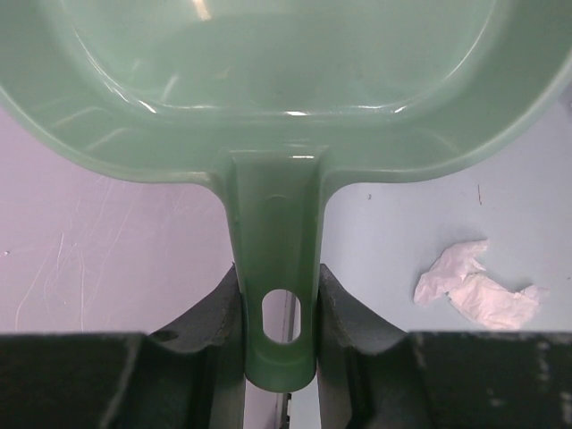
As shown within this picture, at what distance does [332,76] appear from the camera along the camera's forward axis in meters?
0.103

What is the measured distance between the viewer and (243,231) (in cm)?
9.5

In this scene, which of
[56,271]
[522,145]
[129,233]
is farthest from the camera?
[522,145]

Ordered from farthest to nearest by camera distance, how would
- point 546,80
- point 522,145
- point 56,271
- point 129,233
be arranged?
point 522,145 > point 129,233 > point 56,271 > point 546,80

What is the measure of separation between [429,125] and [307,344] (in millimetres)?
74

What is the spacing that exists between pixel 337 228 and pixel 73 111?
438 mm

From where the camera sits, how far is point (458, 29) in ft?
0.320

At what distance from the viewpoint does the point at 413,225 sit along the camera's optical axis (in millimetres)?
450

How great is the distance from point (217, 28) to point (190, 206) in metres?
0.346

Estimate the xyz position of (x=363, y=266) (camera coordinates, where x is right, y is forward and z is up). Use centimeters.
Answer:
(10.1, 47.4, -6.7)

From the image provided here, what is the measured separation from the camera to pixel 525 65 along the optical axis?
8.7 cm

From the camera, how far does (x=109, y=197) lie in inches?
13.58

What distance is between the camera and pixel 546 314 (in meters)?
0.354

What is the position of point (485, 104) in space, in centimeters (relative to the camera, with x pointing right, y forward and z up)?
(5.2, 9.2, 3.0)

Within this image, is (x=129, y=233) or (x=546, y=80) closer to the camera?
(x=546, y=80)

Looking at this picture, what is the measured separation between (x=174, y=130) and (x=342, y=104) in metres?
0.051

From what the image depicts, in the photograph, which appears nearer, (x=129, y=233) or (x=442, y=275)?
(x=129, y=233)

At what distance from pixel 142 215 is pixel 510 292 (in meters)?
0.406

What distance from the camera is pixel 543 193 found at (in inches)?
14.97

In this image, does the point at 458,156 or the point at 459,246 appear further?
the point at 459,246

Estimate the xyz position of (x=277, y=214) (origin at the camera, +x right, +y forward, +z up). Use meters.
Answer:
(-0.003, 0.093, 0.001)

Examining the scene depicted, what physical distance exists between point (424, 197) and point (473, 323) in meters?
0.161

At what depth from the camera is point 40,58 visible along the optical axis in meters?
0.093
